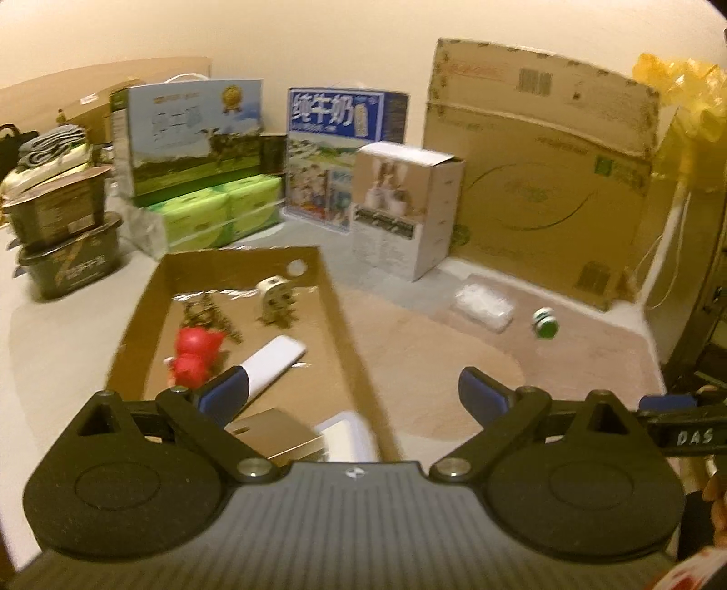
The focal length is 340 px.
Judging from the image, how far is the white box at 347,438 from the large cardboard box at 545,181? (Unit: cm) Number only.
47.3

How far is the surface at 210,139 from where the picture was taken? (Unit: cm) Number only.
51.5

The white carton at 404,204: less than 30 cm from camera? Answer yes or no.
no

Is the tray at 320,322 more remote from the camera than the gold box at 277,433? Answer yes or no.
yes

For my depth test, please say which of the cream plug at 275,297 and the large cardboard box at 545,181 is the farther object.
large cardboard box

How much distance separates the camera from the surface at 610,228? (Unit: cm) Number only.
42.2

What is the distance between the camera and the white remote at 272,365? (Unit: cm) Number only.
32.3

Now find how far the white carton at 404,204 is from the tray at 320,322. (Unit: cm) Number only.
20.5

